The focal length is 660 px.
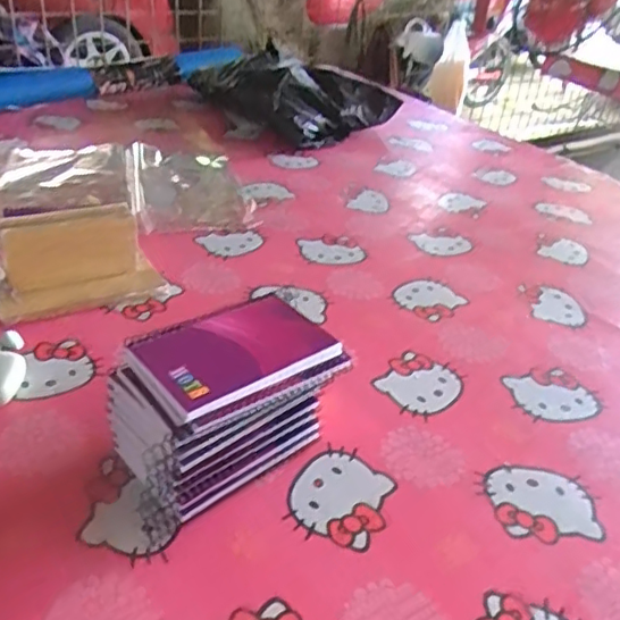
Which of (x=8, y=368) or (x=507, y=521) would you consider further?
(x=8, y=368)

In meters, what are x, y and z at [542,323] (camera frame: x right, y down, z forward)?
(0.254, 0.014, 0.721)

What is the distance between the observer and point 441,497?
49.6 cm

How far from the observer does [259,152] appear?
3.548 feet

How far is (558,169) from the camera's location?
1.168 m

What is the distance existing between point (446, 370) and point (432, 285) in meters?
0.160

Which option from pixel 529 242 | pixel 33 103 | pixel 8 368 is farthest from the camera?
pixel 33 103

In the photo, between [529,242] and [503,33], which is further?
[503,33]

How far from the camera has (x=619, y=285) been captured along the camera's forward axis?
0.816 meters

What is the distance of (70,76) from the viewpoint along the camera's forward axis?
3.937 feet

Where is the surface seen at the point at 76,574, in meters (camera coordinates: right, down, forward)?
(-0.148, 0.167, 0.418)

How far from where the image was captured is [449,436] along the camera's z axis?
0.556 meters

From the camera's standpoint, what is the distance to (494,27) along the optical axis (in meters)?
1.898

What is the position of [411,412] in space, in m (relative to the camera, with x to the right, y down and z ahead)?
(0.089, 0.090, 0.577)

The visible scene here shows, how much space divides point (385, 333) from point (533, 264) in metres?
0.288

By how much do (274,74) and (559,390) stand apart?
77.4 centimetres

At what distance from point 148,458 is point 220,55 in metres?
1.310

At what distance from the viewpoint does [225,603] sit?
408mm

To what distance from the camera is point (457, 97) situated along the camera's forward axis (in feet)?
6.009

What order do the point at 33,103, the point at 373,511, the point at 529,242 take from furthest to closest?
the point at 33,103 > the point at 529,242 > the point at 373,511

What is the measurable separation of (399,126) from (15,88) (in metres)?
0.671

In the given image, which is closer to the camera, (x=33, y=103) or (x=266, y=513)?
(x=266, y=513)

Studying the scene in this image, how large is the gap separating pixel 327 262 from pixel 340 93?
1.639 feet
